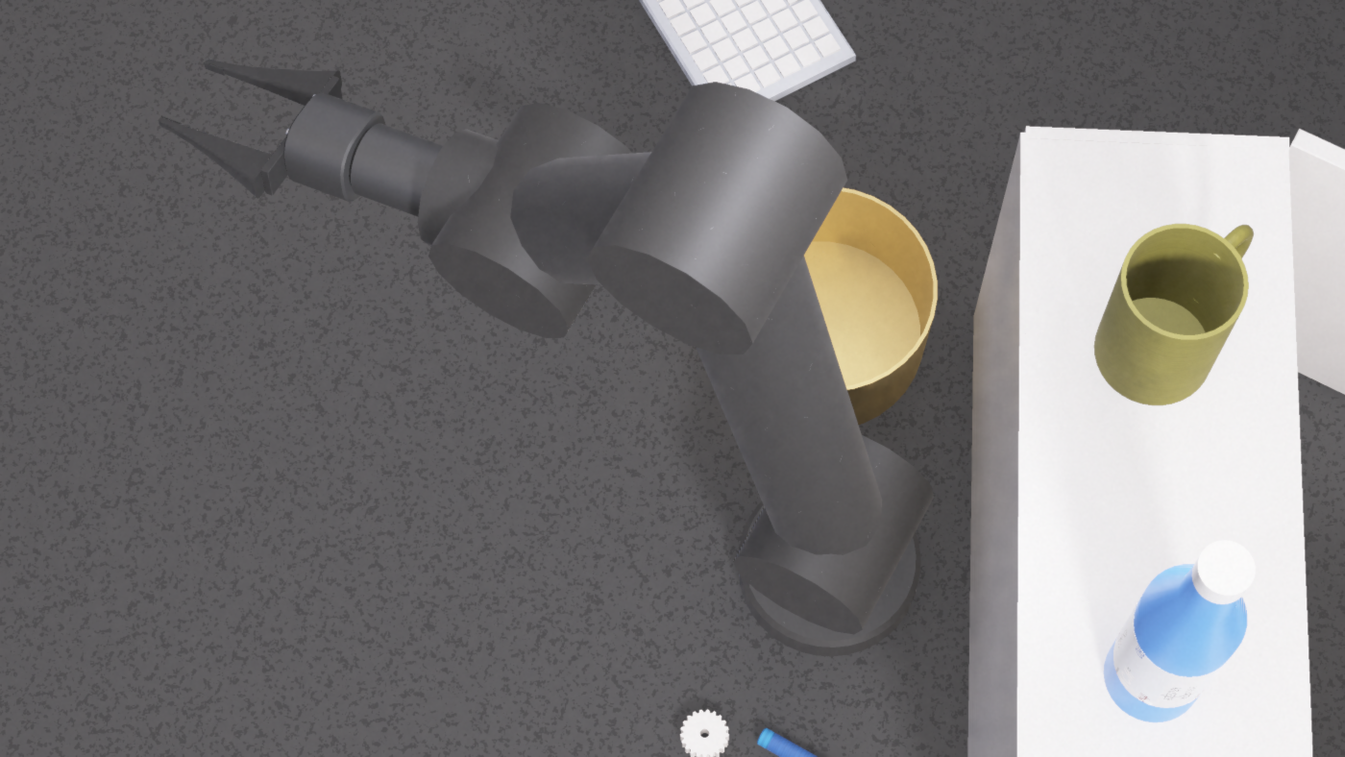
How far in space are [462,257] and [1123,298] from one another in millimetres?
414

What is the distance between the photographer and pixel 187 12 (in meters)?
2.01

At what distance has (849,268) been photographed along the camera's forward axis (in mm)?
1911

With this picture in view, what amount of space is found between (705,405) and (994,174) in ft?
1.02

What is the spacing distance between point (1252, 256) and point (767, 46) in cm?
54.5

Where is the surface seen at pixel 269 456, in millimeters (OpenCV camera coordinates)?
(-317, 62, 1868)

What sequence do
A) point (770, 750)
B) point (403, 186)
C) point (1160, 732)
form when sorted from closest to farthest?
point (1160, 732) < point (403, 186) < point (770, 750)

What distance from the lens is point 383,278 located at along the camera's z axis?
1.92 metres

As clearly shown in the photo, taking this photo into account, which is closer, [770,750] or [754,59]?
[770,750]

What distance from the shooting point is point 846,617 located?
169.3cm

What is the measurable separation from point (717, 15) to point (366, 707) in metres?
0.64

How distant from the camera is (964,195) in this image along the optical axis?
193.7 centimetres

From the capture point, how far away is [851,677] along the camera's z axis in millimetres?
1795

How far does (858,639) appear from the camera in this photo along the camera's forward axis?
1771 mm

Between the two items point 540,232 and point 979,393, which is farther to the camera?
point 979,393

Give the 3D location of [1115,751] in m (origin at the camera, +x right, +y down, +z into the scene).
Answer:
(0.270, 0.227, 1.446)

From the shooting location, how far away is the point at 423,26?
200.3 cm
